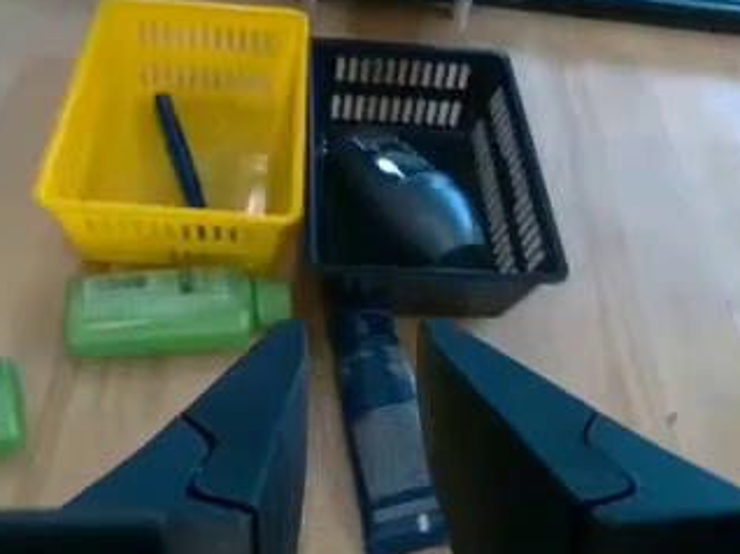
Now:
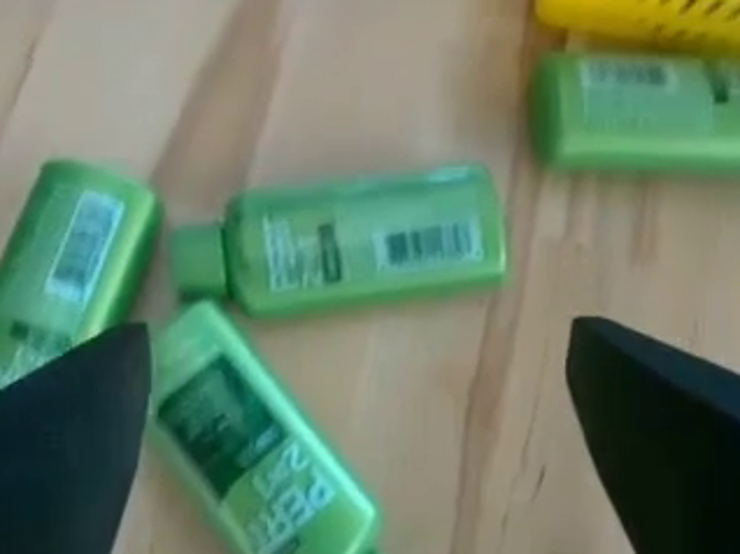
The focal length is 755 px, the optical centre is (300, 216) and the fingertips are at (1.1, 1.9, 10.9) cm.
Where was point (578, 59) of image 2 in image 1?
[87, 277]
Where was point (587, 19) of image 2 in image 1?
[105, 251]
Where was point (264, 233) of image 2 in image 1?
out of view
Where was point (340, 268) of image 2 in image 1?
out of view
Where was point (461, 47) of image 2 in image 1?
[32, 284]
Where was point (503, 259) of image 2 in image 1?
[15, 422]
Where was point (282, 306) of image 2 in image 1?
out of view
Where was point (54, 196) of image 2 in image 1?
out of view
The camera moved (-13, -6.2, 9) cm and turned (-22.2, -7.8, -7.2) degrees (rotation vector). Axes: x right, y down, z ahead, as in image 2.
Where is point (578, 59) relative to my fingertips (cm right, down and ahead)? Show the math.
Same point in image 1: (87, 277)
Lens distortion: small
With the camera's turn undone = (87, 277) rotated by (22.2, 7.8, 7.2) degrees = (200, -42)
Parallax in x = 200 − 578 = -378 px
Pixels from centre = 200 − 300 = -100 px
Depth = (focal length × move right − pixels from centre × move ahead) ÷ parallax = (755 × (-13) − (-100) × 9) ÷ (-378) = (-9815 − (-900)) ÷ (-378) = -8915 ÷ (-378) = 23.6 cm
Right of the camera = (x − centre x) × depth ÷ focal length = (578 − 300) × 23.6 ÷ 755 = 8.7 cm
Down from the camera = (y − centre y) × depth ÷ focal length = (59 − 216) × 23.6 ÷ 755 = -4.9 cm
Offset = (right, down, depth) − fingertips = (8.7, -4.9, 23.6) − (1.1, 1.9, 10.9) = (7.6, -6.8, 12.7) cm
If I closed now, would that point be between the fingertips? no
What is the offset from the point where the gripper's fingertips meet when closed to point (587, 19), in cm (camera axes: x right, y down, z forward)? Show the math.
Same point in image 1: (105, 251)
Lens distortion: small
With the camera's turn undone = (105, 251) rotated by (22.2, 7.8, 7.2) degrees = (220, -69)
Parallax in x = 220 − 587 = -367 px
Pixels from centre = 220 − 300 = -80 px
Depth = (focal length × move right − pixels from centre × move ahead) ÷ parallax = (755 × (-13) − (-80) × 9) ÷ (-367) = (-9815 − (-720)) ÷ (-367) = -9095 ÷ (-367) = 24.8 cm
Right of the camera = (x − centre x) × depth ÷ focal length = (587 − 300) × 24.8 ÷ 755 = 9.4 cm
Down from the camera = (y − centre y) × depth ÷ focal length = (19 − 216) × 24.8 ÷ 755 = -6.5 cm
Offset = (right, down, depth) − fingertips = (9.4, -6.5, 24.8) − (1.1, 1.9, 10.9) = (8.3, -8.4, 13.9) cm
If I closed now, would that point be between the fingertips? no
